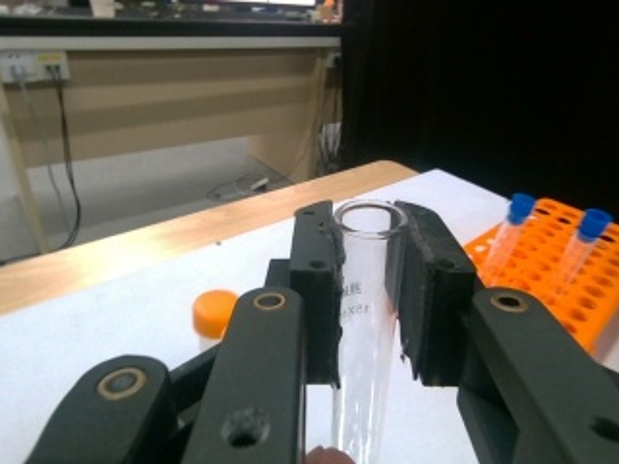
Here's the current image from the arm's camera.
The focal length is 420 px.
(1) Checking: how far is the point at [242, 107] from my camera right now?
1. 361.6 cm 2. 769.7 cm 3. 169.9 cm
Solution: 3. 169.9 cm
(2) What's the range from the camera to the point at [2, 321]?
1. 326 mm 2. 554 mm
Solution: 1. 326 mm
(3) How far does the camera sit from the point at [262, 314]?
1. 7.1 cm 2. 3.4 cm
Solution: 1. 7.1 cm
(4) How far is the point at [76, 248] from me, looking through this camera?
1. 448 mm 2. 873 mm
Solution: 1. 448 mm
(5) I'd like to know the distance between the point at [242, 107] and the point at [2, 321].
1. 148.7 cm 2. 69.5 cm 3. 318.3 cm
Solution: 1. 148.7 cm
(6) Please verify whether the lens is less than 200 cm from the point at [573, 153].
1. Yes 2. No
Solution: 1. Yes
